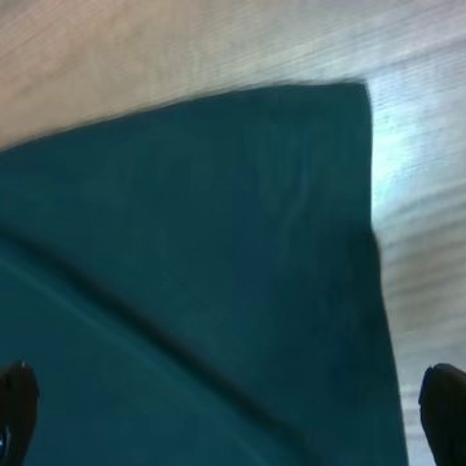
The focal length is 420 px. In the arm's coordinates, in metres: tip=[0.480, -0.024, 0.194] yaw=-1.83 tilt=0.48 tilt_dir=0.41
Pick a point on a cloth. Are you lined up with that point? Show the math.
Cloth: at (141, 254)
Spot straight below the gripper: (321, 267)
Gap right in the image ~ -0.138 m
Gap up in the image ~ 0.003 m
Image right, in the arm's axes = (cos(yaw), sin(yaw)) = (cos(-1.83), sin(-1.83)) = (-0.256, -0.967)
Image up, in the arm's axes = (-sin(yaw), cos(yaw)) = (0.967, -0.256)
Move = gap right * image right + gap up * image up = -0.138 * (-0.256, -0.967) + 0.003 * (0.967, -0.256) = (0.038, 0.133) m
New position = tip + move = (0.480, -0.024) + (0.038, 0.133) = (0.518, 0.109) m
Length of the move = sqrt(0.038**2 + 0.133**2) = 0.138 m
Lined up (within 0.02 m)? 0.138 >= 0.02, so no
